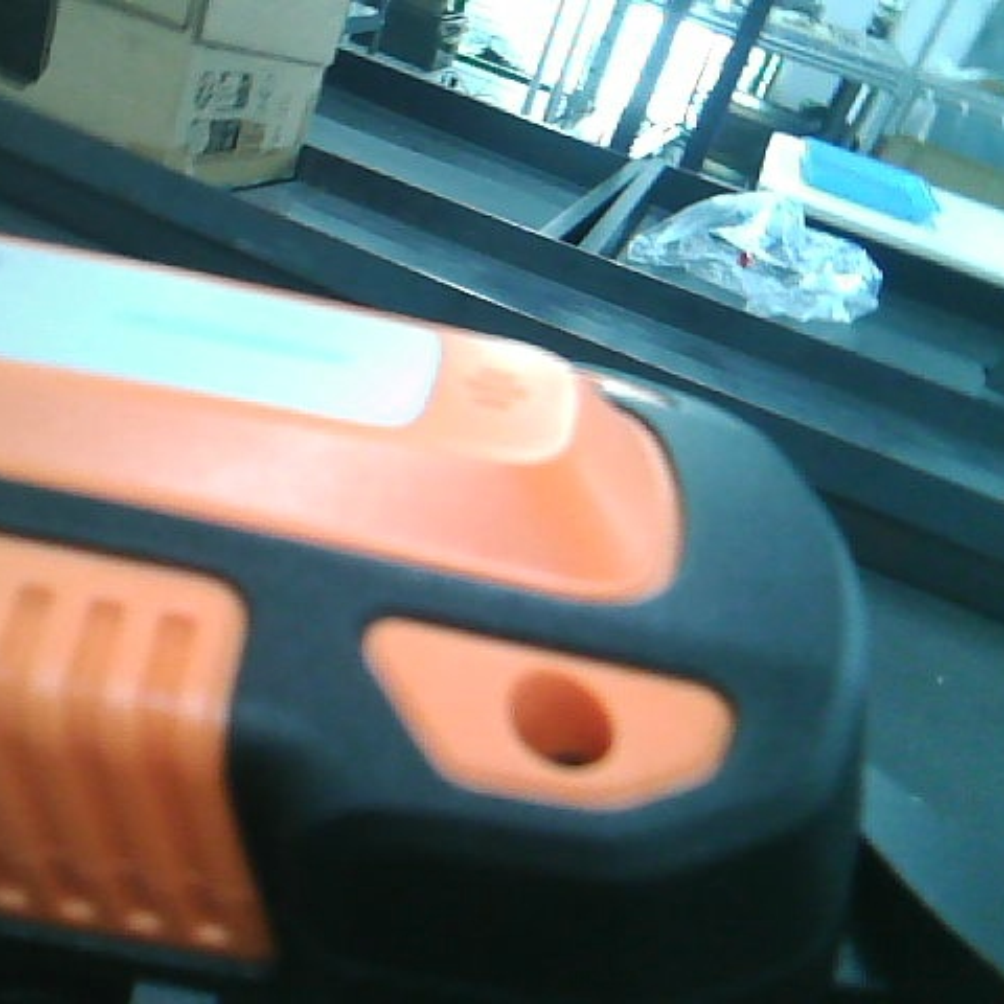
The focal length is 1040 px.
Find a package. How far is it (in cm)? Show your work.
Position in the image: (747, 241)
Endpoints: (676, 216), (876, 300)
Size in the image = sqrt((876 - 676)**2 + (300 - 216)**2) = 217 px
Real size ~ 27.3 cm
Distance from the camera = focal length * real size / size in the image = 1040 * 27.3 / 217 = 130.8 cm
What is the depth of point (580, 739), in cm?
6.3
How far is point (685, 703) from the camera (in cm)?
6.1
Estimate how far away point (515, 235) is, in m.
0.935
